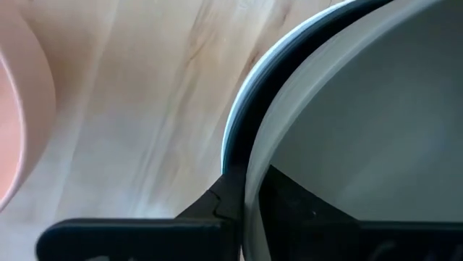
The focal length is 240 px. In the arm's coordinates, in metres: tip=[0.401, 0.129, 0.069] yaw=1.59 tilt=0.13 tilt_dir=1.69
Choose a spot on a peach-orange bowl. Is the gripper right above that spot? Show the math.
Peach-orange bowl: at (26, 80)
Where the gripper would land: (232, 122)
Error right in the picture ≈ -0.095 m
Error up in the picture ≈ 0.044 m
Picture right, in the arm's axes = (cos(yaw), sin(yaw)) = (cos(1.59), sin(1.59)) = (-0.019, 1.000)
Picture up, in the arm's axes = (-sin(yaw), cos(yaw)) = (-1.000, -0.019)
Move = error right × picture right + error up × picture up = -0.095 × (-0.019, 1.000) + 0.044 × (-1.000, -0.019) = (-0.042, -0.096) m
New position = tip + move = (0.401, 0.129) + (-0.042, -0.096) = (0.359, 0.033) m
Length of the move = √((-0.042)² + (-0.096)²) = 0.105 m
Lined up (within 0.02 m)? 0.105 ≥ 0.02, so no
